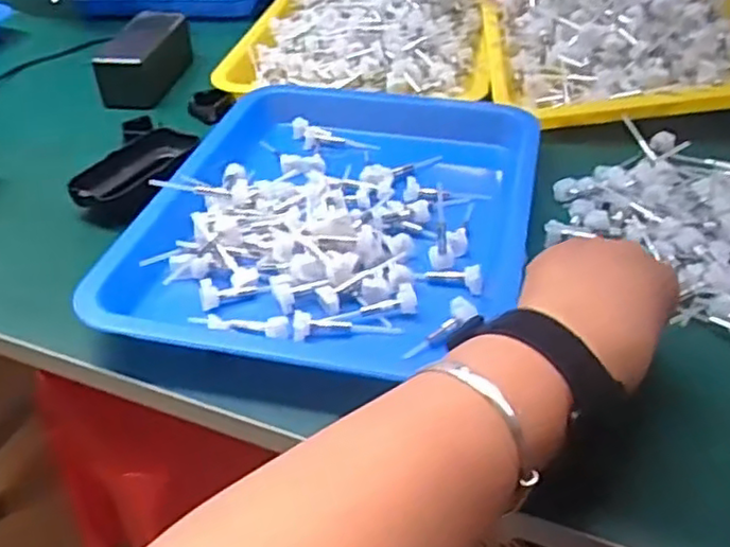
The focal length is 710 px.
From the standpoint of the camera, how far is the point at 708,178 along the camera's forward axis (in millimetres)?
514

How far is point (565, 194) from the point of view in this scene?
53.9 cm

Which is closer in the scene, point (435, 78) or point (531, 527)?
point (531, 527)

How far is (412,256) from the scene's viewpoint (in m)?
0.497

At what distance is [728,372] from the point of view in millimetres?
404

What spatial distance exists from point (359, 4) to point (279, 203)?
12.21 inches

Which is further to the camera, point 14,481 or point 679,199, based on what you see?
point 14,481

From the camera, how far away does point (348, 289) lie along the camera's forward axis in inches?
18.15

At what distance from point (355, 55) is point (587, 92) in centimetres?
21.7

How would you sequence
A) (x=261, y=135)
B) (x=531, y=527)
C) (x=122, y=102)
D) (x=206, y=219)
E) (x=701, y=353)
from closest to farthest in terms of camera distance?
(x=531, y=527)
(x=701, y=353)
(x=206, y=219)
(x=261, y=135)
(x=122, y=102)

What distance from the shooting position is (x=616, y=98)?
1.977 ft

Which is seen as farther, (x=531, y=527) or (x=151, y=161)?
(x=151, y=161)

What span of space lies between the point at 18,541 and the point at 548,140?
111.3 centimetres

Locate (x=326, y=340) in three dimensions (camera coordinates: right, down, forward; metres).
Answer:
(-0.023, 0.041, 0.432)

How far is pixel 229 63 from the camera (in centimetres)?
70.4

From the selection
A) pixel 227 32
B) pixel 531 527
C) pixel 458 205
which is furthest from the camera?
pixel 227 32

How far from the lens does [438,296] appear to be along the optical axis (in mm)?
463

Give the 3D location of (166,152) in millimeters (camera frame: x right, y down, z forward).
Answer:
(-169, -103, 609)

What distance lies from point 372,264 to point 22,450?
98.3cm

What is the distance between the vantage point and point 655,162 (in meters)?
0.525

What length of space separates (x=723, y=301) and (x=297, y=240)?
272 millimetres

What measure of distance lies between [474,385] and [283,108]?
0.427 m

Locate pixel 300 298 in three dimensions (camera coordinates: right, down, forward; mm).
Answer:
(-42, 16, 466)
